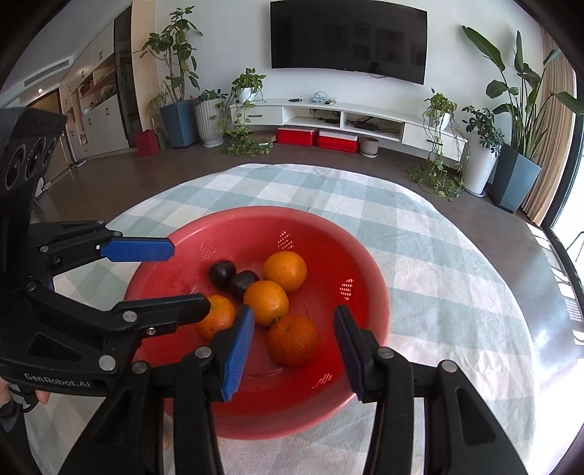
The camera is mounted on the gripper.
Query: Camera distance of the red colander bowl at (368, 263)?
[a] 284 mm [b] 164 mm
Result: b
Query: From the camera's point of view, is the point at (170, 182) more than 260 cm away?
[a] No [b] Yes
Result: a
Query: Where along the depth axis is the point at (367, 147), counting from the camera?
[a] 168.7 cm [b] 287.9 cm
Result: a
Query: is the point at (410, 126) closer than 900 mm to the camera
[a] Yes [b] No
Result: b
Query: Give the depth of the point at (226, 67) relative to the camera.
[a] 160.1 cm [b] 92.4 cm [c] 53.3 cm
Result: a
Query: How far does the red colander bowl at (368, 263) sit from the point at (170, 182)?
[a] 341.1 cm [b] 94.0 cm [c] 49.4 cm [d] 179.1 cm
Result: d
